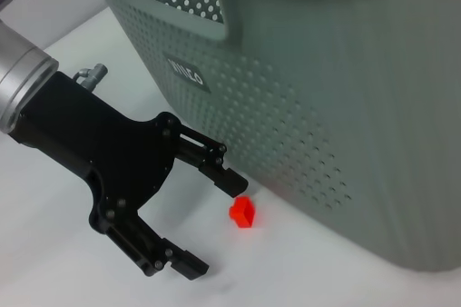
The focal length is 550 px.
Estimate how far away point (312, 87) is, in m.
0.233
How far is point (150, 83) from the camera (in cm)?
57.7
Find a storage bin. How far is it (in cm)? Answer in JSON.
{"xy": [369, 115], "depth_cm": 21.9}
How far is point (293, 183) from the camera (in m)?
0.328
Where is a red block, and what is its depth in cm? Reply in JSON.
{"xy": [241, 212], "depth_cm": 37.2}
